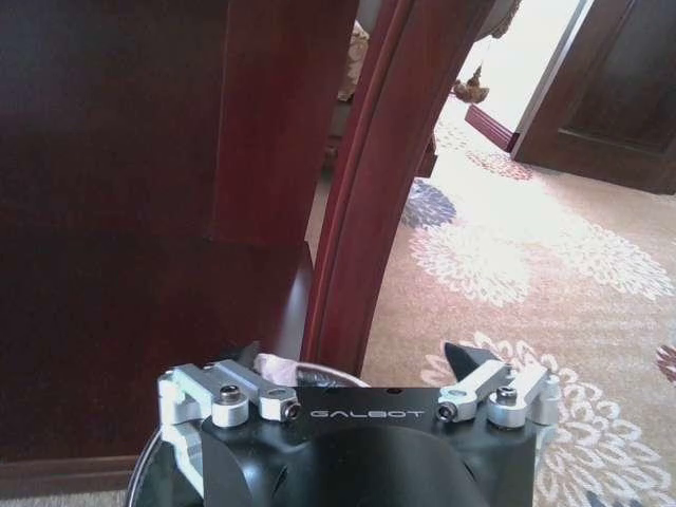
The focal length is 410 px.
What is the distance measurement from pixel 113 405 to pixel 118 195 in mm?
368

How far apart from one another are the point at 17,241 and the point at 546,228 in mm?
1425

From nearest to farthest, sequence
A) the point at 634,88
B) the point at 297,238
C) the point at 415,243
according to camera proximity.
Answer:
the point at 297,238 < the point at 415,243 < the point at 634,88

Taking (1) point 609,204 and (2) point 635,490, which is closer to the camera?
(2) point 635,490

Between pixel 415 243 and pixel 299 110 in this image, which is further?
pixel 415 243

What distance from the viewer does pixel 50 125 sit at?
24.51 inches

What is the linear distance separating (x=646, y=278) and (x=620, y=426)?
2.337 feet

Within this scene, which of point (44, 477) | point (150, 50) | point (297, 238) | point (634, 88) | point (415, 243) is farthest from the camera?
point (634, 88)

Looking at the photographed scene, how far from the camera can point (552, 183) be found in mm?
1788

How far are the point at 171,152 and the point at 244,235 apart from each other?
201 mm

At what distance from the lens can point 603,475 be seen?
64.3cm

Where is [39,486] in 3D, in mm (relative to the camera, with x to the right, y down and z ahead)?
(-324, 254, 451)

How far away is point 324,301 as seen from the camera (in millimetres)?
438

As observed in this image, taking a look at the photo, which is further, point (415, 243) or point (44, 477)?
point (415, 243)

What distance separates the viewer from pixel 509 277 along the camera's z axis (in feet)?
3.497

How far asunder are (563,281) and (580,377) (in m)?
0.371

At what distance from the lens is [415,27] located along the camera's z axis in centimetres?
28.9

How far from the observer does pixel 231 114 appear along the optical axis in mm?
662

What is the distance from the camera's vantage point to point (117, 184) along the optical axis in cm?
69.7

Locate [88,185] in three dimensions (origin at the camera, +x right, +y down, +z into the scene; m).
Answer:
(-0.412, -0.119, 0.688)

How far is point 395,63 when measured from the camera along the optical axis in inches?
12.13

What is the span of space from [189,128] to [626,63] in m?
1.828

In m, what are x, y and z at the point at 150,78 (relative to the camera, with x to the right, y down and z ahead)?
(-0.273, -0.265, 0.611)
